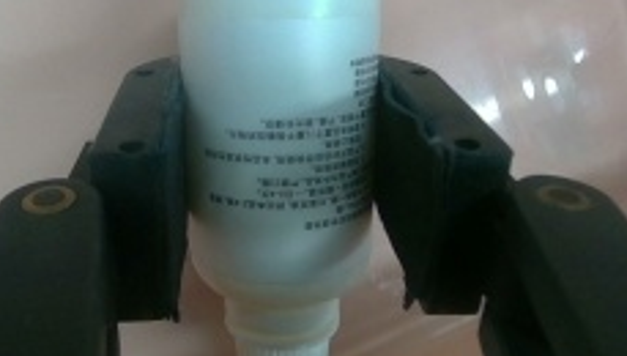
- Report the depth value at the small white dropper bottle at 277,23. Report lengths in cm. Use a full sentence.
- The small white dropper bottle at 277,23 sits about 8.2 cm away.
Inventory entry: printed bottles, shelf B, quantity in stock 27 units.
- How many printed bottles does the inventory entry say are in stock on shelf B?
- The inventory entry says 27 units are in stock.
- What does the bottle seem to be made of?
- The bottle seems to be made of plastic.
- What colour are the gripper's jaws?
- The gripper's jaws are black or very dark grey.
- distance camera pixel 565,105
Report lengths in cm. Tell me briefly.
- Pixel 565,105 sits about 13.0 cm away.
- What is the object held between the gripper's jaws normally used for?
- It is a bottle, normally used for storing and dispensing a liquid.
